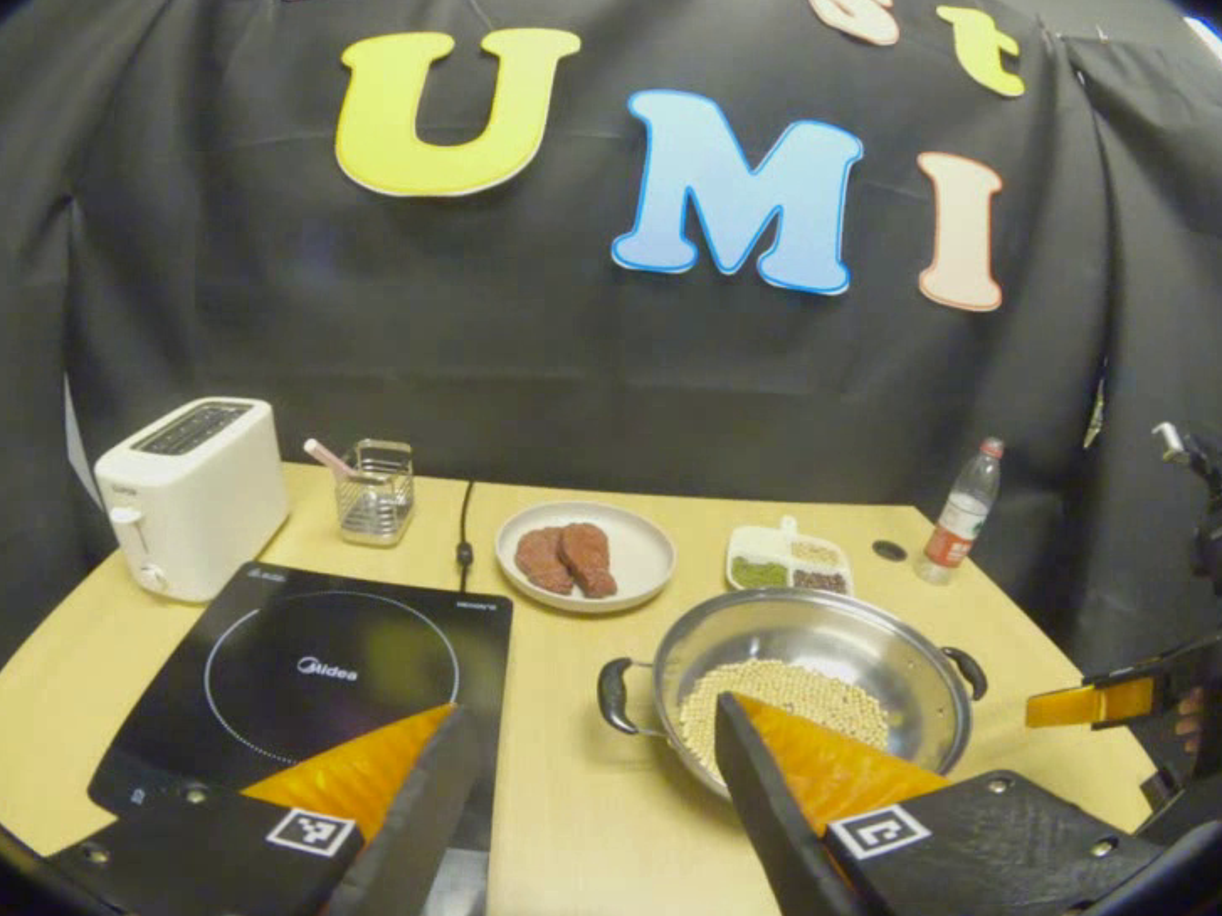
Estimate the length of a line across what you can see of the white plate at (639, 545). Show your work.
Real size ≈ 21.0 cm
Edges: (498, 557), (674, 557)
Size in the image = 674 - 498 = 176 px
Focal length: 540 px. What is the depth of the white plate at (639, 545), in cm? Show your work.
Distance = focal length * real size / size in the image = 540 * 21.0 / 176 = 64.4 cm
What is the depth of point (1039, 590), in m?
0.854
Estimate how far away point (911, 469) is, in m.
0.858
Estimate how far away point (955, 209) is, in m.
0.656
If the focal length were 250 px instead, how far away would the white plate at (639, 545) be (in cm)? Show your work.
Distance = focal length * real size / size in the image = 250 * 21.0 / 176 = 29.8 cm
